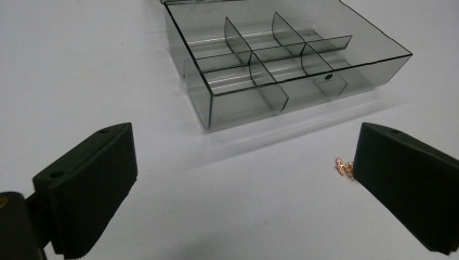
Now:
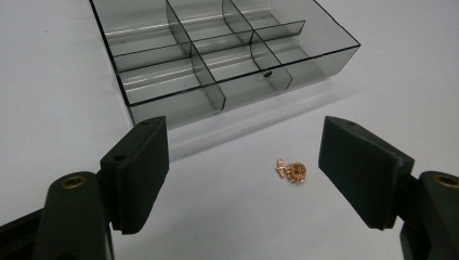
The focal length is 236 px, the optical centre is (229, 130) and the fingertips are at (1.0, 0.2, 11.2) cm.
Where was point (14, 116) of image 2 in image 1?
[100, 110]
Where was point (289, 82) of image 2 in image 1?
[343, 88]
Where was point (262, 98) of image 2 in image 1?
[315, 103]
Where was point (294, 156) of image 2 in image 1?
[351, 156]
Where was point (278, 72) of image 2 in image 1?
[336, 76]
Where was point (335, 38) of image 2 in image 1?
[384, 50]
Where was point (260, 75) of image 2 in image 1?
[320, 77]
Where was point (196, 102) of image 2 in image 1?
[256, 103]
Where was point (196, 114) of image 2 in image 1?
[257, 113]
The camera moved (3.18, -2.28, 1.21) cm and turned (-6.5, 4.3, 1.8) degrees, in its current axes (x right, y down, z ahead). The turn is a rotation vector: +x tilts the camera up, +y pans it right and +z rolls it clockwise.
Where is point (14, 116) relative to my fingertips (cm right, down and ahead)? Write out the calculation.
Same point in image 1: (100, 110)
Lens distortion: small
With the camera's turn undone = (100, 110) rotated by (6.5, -4.3, -1.8) degrees = (73, 86)
Shift in x = 73 − 14 = 59 px
Pixels from centre = 73 − 229 = -156 px
Depth = (focal length × move right − pixels from centre × move ahead) / shift = (236 × 3.18 − (-156) × 1.21) / 59 = (750.48 − (-188.76)) / 59 = 939.24 / 59 = 15.9 cm
Right of the camera ≈ -14.7 cm
Down from the camera ≈ -0.9 cm
Offset = (right, down, depth) − fingertips = (-14.7, -0.9, 15.9) − (1.0, 0.2, 11.2) = (-15.7, -1.1, 4.7) cm
Between the fingers? no
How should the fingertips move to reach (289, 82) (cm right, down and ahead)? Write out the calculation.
Same point in image 1: (343, 88)
Lens distortion: small
With the camera's turn undone = (343, 88) rotated by (6.5, -4.3, -1.8) degrees = (323, 58)
Shift in x = 323 − 289 = 34 px
Pixels from centre = 323 − 229 = 94 px
Depth = (focal length × move right − pixels from centre × move ahead) / shift = (236 × 3.18 − 94 × 1.21) / 34 = (750.48 − 113.74) / 34 = 636.74 / 34 = 18.7 cm
Right of the camera = (x − centre x) × depth / focal length = (289 − 229) × 18.7 / 236 = 4.8 cm
Down from the camera = (y − centre y) × depth / focal length = (82 − 130) × 18.7 / 236 = -3.8 cm
Offset = (right, down, depth) − fingertips = (4.8, -3.8, 18.7) − (1.0, 0.2, 11.2) = (3.8, -4.0, 7.5) cm
Between the fingers? no
